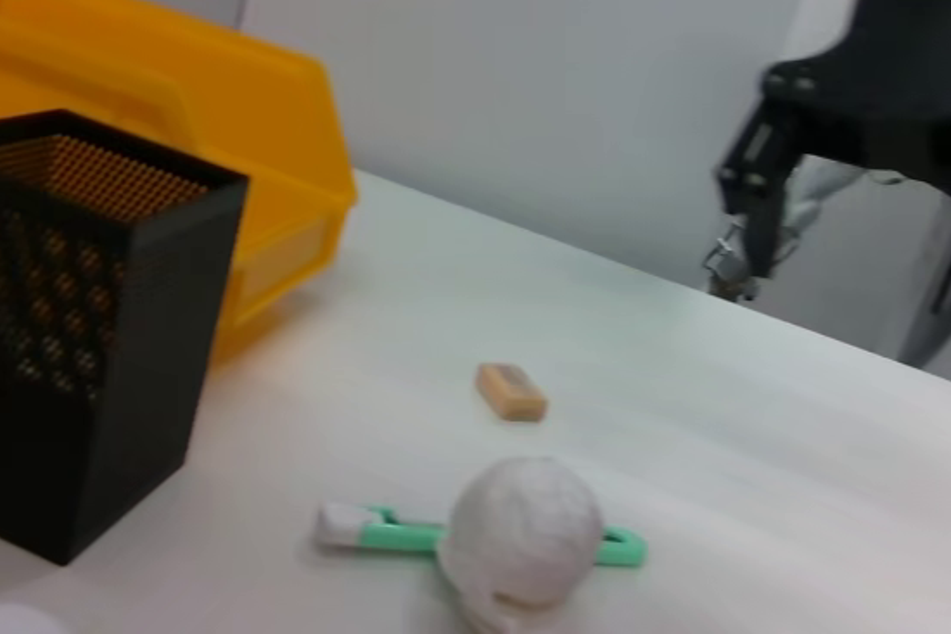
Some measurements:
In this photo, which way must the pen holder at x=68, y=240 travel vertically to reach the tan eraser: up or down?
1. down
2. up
1
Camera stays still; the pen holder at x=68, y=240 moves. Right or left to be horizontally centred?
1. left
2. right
2
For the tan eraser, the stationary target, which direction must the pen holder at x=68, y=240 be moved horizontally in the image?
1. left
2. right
2
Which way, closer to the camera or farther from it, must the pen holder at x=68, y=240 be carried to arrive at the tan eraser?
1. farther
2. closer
1
